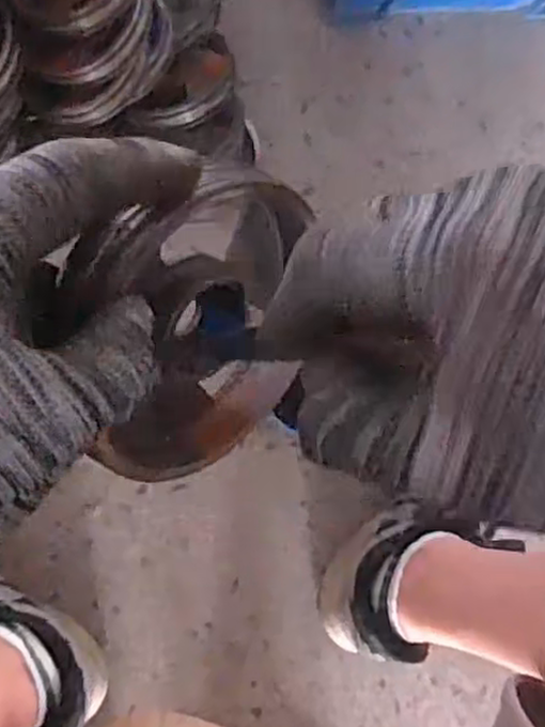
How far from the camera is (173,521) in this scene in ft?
2.380

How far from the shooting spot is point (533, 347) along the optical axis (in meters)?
0.173

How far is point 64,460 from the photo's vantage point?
0.640ft

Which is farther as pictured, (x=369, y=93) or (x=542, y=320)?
(x=369, y=93)

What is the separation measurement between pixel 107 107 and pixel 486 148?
0.388 metres

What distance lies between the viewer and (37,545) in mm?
708

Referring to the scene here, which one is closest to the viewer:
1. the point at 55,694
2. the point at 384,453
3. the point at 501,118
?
the point at 384,453

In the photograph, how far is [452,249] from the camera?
6.90 inches

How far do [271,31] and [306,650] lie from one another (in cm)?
61.0

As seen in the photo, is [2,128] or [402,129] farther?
[402,129]

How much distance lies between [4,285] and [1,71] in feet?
1.588

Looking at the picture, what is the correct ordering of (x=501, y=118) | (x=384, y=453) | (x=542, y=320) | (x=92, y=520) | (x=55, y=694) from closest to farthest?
(x=542, y=320) → (x=384, y=453) → (x=55, y=694) → (x=92, y=520) → (x=501, y=118)

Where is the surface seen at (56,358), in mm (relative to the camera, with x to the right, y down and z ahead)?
(-55, -2, 192)

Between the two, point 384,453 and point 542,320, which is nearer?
point 542,320

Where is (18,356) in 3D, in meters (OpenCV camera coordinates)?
(-0.062, -0.002, 0.184)

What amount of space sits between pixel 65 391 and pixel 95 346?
1.4 centimetres

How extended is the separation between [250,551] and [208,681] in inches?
4.80

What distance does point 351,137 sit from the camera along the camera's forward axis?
0.744 meters

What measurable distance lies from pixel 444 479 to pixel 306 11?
693 millimetres

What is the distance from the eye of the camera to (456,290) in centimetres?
17.6

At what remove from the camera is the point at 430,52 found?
77.6cm

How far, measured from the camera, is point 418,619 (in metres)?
0.633

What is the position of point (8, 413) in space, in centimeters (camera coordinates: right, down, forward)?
(-6.3, 1.2, 18.2)
